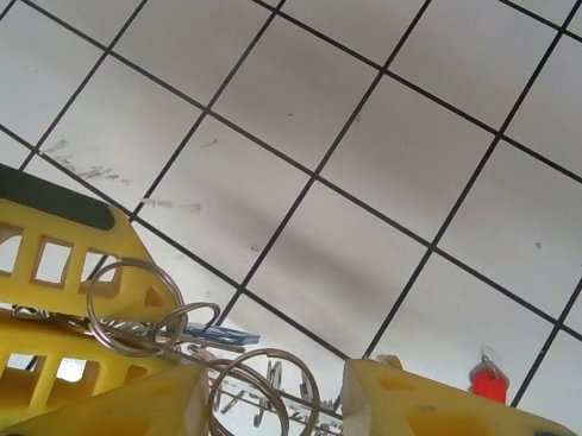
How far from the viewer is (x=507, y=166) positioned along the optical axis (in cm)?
35.4

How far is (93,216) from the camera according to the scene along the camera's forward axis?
0.334 feet

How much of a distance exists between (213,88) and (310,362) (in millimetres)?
221

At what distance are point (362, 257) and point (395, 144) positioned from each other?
89 mm

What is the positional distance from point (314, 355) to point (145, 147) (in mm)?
202

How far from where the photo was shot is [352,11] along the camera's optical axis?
37.7 cm

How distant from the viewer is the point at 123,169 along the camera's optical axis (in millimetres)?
359

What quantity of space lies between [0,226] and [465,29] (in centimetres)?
37.5

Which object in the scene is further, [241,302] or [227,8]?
[227,8]

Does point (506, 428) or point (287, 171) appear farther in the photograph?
point (287, 171)

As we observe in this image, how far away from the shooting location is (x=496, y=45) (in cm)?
37.0

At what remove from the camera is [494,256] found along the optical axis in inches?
13.52

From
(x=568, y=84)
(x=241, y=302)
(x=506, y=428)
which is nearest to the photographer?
(x=506, y=428)

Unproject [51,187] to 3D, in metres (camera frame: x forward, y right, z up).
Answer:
(0.096, -0.050, 0.006)

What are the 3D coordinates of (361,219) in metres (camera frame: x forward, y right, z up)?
(0.350, 0.051, -0.001)

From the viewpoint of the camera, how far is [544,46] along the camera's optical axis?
36.9 cm

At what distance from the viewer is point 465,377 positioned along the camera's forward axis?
13.00 inches

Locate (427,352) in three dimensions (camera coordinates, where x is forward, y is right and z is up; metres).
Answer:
(0.333, 0.095, -0.094)

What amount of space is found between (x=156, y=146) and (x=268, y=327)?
16.3 cm

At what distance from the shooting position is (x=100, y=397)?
0.073 metres

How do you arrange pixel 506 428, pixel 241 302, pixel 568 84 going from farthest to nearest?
pixel 568 84 > pixel 241 302 > pixel 506 428

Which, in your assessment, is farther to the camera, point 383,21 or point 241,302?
point 383,21
